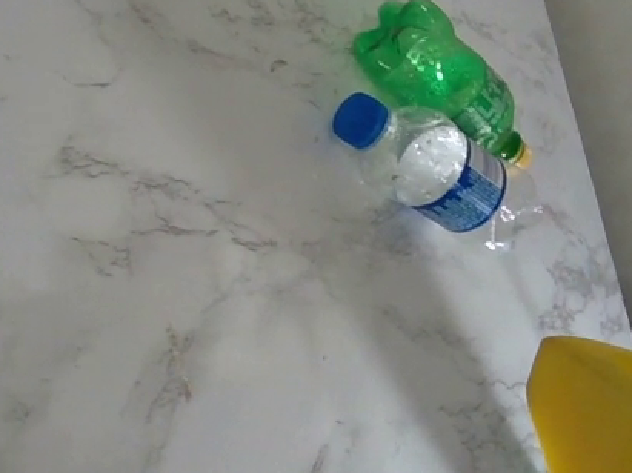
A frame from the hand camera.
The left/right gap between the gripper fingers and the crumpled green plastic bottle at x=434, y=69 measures 110 millimeters right.
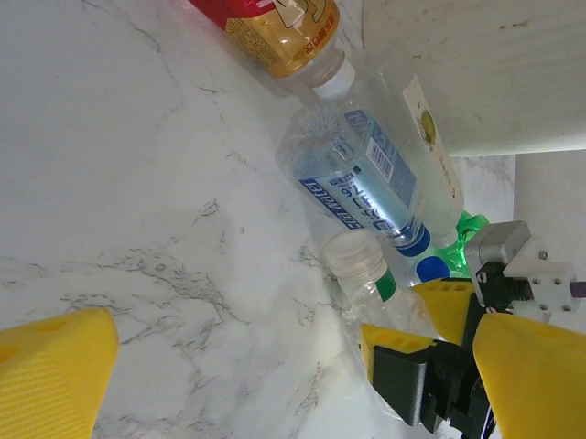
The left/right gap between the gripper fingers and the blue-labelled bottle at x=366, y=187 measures 45 millimeters right.
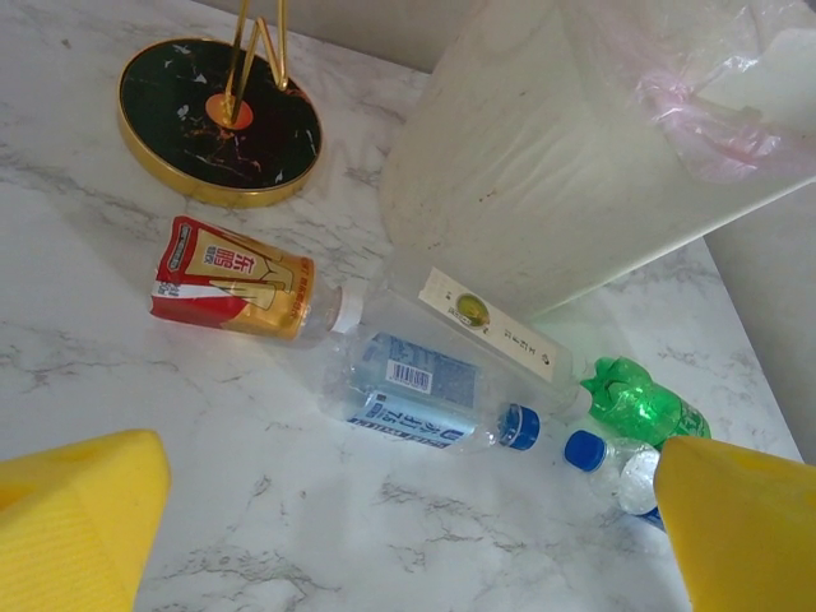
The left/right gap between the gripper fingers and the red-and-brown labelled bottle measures 106 millimeters left.
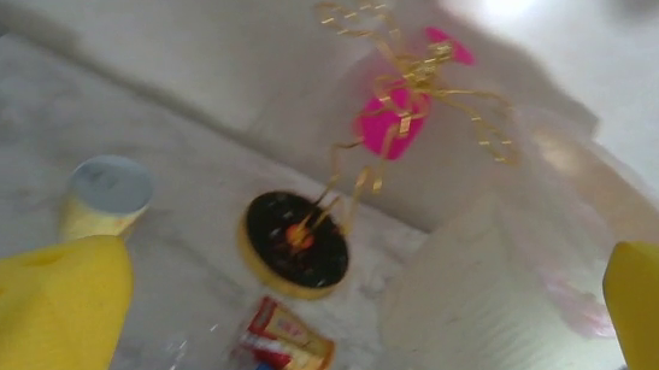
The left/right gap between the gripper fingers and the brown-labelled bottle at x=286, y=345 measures 78 millimeters left.
